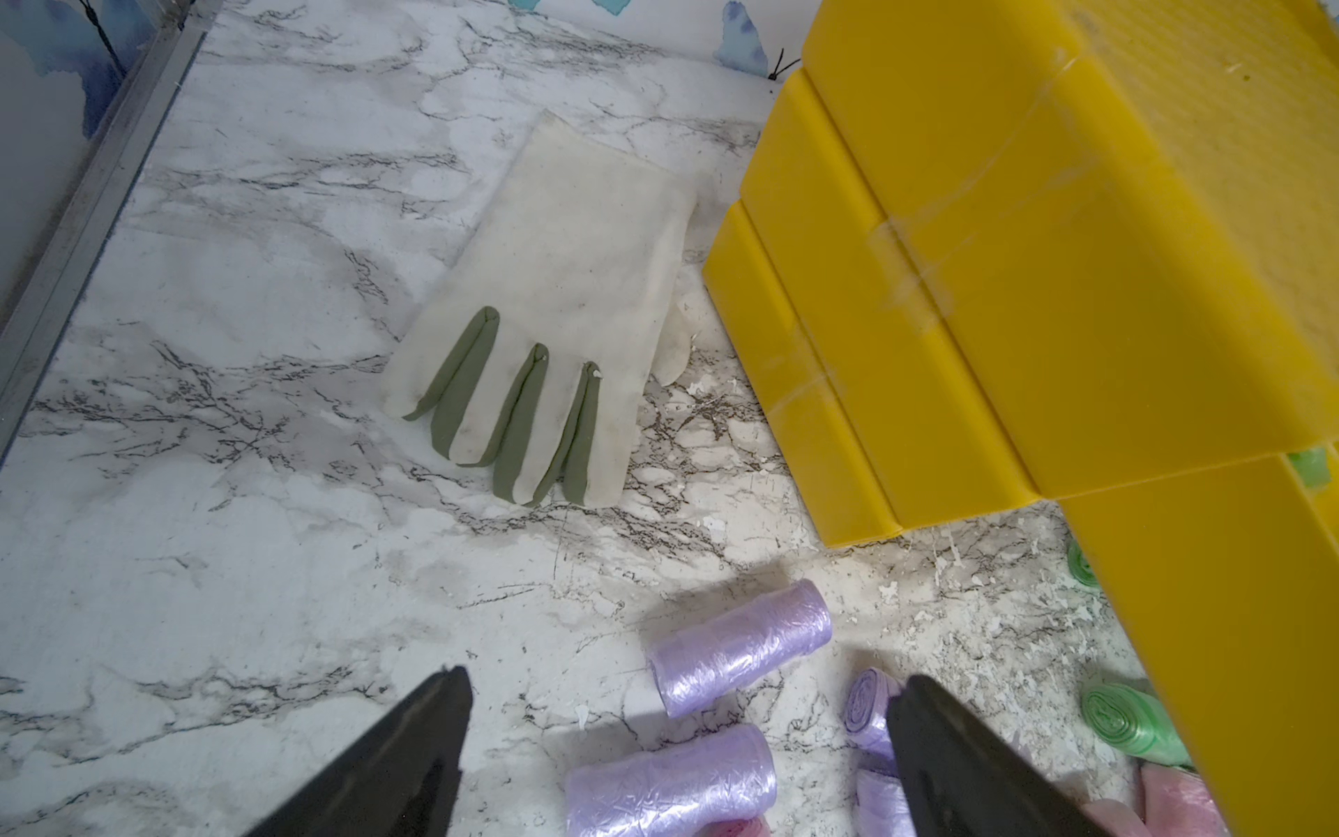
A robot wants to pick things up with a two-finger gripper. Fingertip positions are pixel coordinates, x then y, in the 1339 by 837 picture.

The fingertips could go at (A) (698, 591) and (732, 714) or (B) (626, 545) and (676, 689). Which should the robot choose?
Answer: A

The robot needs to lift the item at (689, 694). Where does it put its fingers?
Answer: [[716, 590], [752, 699]]

